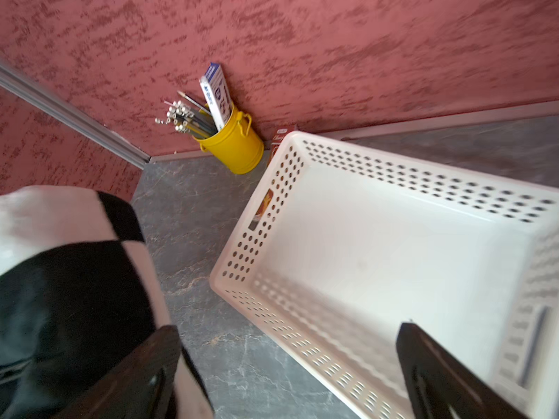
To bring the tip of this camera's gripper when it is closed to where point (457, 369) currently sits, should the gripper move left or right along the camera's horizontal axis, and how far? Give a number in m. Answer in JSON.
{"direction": "right", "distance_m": 0.047}

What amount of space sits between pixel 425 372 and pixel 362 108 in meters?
0.40

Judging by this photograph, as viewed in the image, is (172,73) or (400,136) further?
(172,73)

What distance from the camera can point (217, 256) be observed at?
46.3cm

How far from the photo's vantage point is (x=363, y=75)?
343 millimetres

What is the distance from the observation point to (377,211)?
35.4 cm

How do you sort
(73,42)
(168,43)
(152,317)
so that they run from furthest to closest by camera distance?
1. (73,42)
2. (168,43)
3. (152,317)

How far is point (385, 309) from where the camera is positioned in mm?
303

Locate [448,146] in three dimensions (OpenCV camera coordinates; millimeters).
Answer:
(248, -86, 338)

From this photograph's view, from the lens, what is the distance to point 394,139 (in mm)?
382

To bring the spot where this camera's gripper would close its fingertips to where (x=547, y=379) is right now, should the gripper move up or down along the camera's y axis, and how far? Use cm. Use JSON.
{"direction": "down", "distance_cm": 7.0}

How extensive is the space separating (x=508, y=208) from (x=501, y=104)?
0.597 ft

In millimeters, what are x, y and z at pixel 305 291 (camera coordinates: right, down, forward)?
(40, 116, 359)

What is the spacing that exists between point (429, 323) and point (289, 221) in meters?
0.24

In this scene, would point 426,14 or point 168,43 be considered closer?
point 426,14

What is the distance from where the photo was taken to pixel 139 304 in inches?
7.15

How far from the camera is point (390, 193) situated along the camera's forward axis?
0.35m

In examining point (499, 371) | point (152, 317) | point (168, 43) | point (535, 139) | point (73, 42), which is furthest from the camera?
point (73, 42)

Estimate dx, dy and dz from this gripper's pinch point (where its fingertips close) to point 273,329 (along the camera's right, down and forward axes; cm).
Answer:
(-1.1, 9.1, 20.1)

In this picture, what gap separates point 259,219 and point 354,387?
9.85 inches

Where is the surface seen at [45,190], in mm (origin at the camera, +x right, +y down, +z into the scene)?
(-182, -14, 188)

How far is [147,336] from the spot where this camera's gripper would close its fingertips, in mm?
121

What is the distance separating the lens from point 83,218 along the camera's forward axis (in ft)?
0.63

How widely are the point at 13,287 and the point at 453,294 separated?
1.322ft

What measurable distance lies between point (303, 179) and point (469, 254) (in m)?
0.26

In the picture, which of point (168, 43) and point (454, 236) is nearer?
point (454, 236)

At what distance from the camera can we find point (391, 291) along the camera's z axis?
30.8 cm
